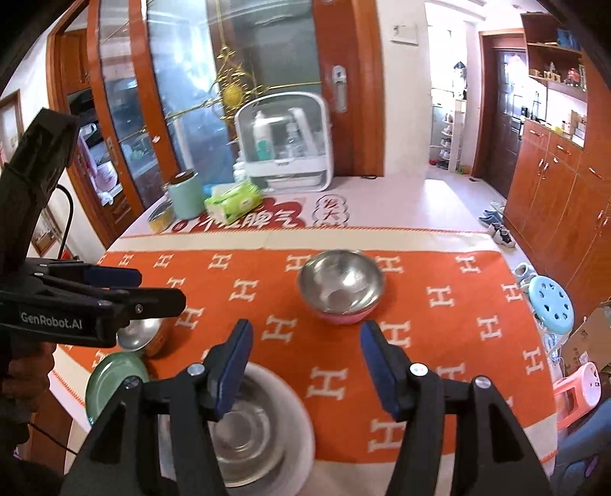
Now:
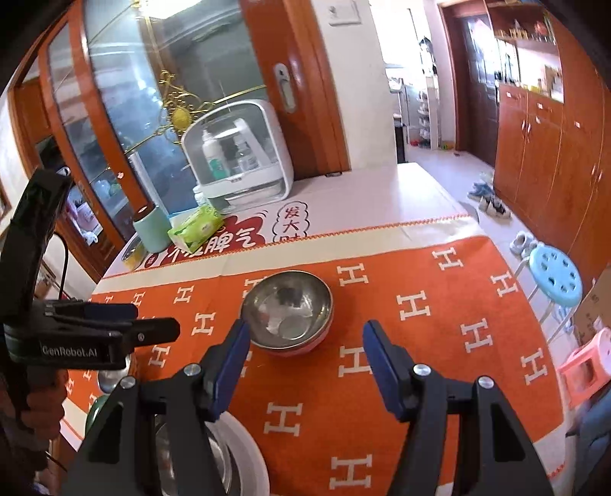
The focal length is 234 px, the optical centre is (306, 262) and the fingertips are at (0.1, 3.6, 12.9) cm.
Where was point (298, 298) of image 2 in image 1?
[350, 274]
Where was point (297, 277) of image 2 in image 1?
[351, 256]
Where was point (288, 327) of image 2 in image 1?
[339, 298]
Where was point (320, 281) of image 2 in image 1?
[373, 261]
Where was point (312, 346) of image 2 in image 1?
[359, 317]
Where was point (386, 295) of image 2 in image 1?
[418, 285]
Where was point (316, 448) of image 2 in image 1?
[357, 411]
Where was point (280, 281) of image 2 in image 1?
[335, 257]
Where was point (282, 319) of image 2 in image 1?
[333, 291]
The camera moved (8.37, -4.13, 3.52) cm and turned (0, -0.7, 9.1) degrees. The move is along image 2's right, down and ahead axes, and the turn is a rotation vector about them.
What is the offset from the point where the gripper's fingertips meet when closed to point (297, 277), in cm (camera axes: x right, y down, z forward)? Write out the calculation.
Same point in image 1: (351, 256)
Lens distortion: small
Without the rotation = (351, 256) rotated by (0, 0.7, -9.1) degrees = (352, 249)
Shift in x = 352 - 297 = 55 px
Pixels from centre = 352 - 306 = 46 px
Depth = (focal length × move right - pixels from centre × move ahead) / shift = (234 × 8.37 - 46 × 3.52) / 55 = (1958.58 - 161.92) / 55 = 1796.66 / 55 = 32.7 cm
Right of the camera = (x - centre x) × depth / focal length = (297 - 306) × 32.7 / 234 = -1.3 cm
Down from the camera = (y - centre y) × depth / focal length = (277 - 262) × 32.7 / 234 = 2.1 cm
From the fingertips = (right, down, depth) - fingertips = (-1.3, 2.1, 32.7) - (0.1, 3.6, 12.9) = (-1.4, -1.5, 19.8) cm
Would the fingertips close on that exact spot? no
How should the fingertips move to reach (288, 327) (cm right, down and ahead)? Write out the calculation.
Same point in image 1: (339, 298)
Lens distortion: small
Without the rotation = (339, 298) rotated by (0, 0.7, -9.1) degrees = (347, 292)
Shift in x = 347 - 288 = 59 px
Pixels from centre = 347 - 306 = 41 px
Depth = (focal length × move right - pixels from centre × move ahead) / shift = (234 × 8.37 - 41 × 3.52) / 59 = (1958.58 - 144.32) / 59 = 1814.26 / 59 = 30.8 cm
Right of the camera ≈ -2.4 cm
Down from the camera ≈ 8.8 cm
From the fingertips = (right, down, depth) - fingertips = (-2.4, 8.8, 30.8) - (0.1, 3.6, 12.9) = (-2.5, 5.2, 17.9) cm
Would the fingertips close on that exact spot? no
